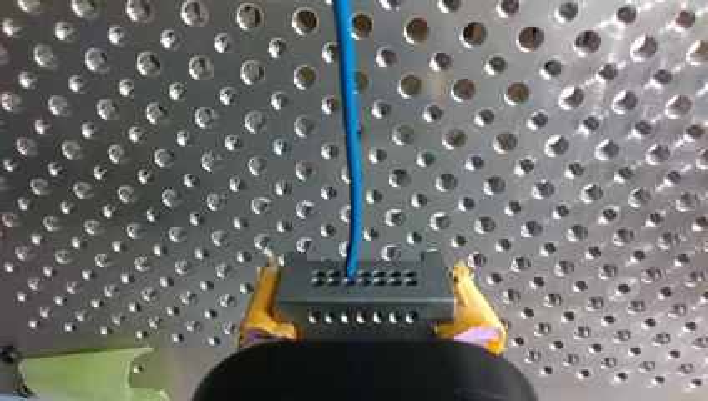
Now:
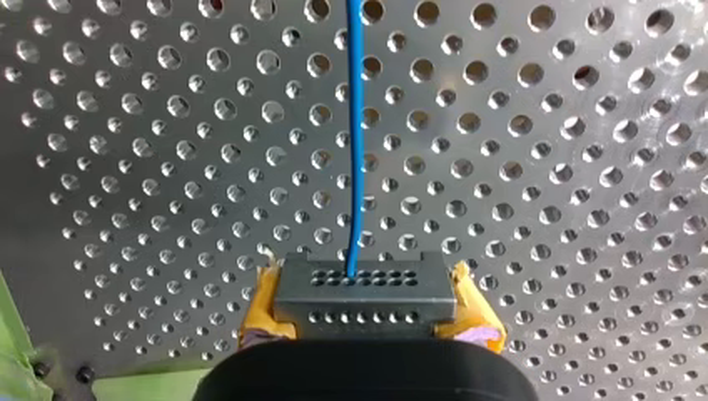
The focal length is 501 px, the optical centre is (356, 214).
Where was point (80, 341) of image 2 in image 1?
[5, 319]
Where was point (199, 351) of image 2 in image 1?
[133, 330]
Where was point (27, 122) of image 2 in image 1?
out of view
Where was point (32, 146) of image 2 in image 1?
out of view
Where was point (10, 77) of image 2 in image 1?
out of view
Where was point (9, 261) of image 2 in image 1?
out of view
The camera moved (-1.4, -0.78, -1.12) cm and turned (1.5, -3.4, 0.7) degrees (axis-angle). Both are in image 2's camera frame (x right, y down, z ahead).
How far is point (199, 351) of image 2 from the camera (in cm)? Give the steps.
In image 1: (133, 330)
Lens distortion: small
Corrected for the turn = (133, 330) rotated by (-1.5, 3.4, -0.7) degrees = (168, 343)
Parallax in x = 168 - 199 = -31 px
Pixels from centre = 168 - 356 = -188 px
Depth = (focal length * move right - pixels from centre * move ahead) / parallax = (501 * (-1.4) - (-188) * (-1.12)) / (-31) = (-701.4 - 210.56) / (-31) = -911.96 / (-31) = 29.4 cm
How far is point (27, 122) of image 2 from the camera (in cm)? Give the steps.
In image 1: out of view, so can't triangulate
Depth by eye ~ 22.5 cm
